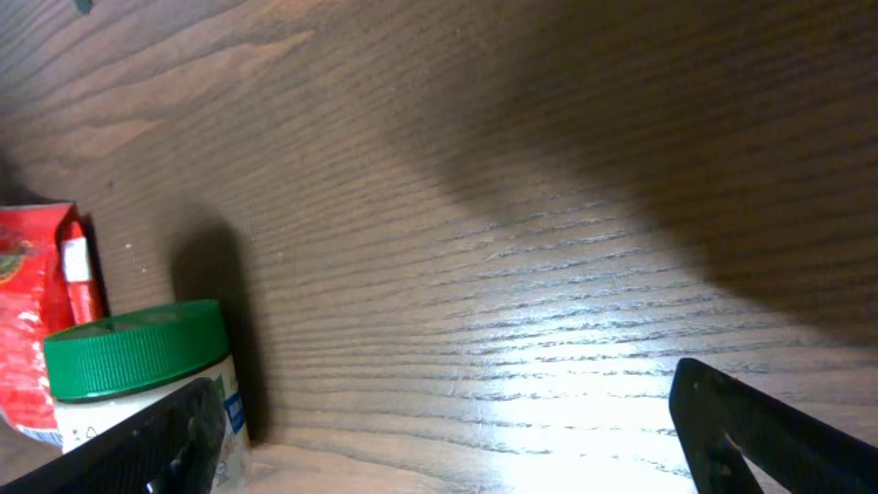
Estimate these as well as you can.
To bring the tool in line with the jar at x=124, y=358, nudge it left.
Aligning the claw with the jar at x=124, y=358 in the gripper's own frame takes 11.8 centimeters left and 3.7 centimeters down.
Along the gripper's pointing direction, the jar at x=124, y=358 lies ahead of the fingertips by 6.1 centimeters.
